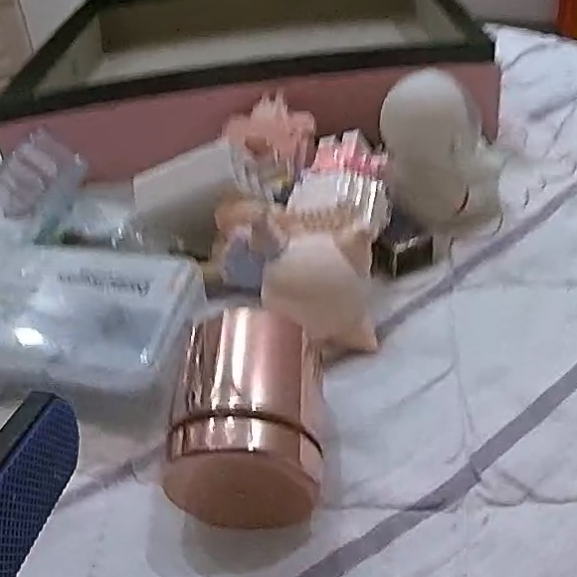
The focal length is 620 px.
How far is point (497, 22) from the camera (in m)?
1.43
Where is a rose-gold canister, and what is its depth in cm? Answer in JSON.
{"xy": [244, 463], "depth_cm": 14.9}
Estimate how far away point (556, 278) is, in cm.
23.9
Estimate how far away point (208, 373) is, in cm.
16.9
